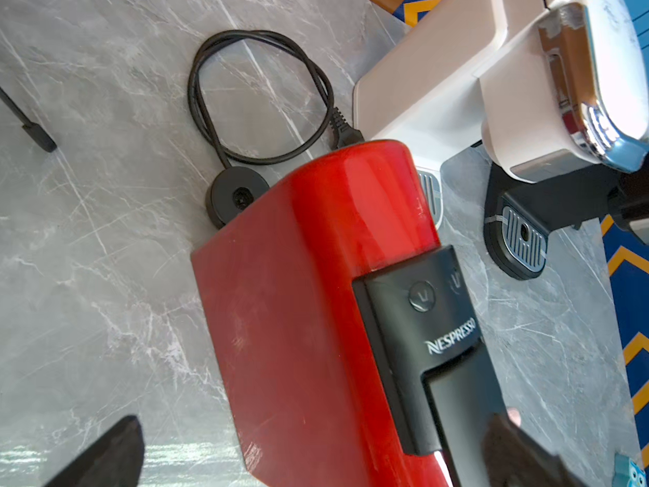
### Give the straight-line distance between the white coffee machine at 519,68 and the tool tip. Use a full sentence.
The gap between the jaw tips and the white coffee machine at 519,68 is about 29.1 cm.

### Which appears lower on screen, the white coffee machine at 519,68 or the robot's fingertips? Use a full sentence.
In the picture, the robot's fingertips appear lower than the white coffee machine at 519,68.

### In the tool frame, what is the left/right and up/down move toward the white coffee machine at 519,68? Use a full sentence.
To line the gripper up with the white coffee machine at 519,68 in its own frame, it should move 15.7 cm right and 7.4 cm up.

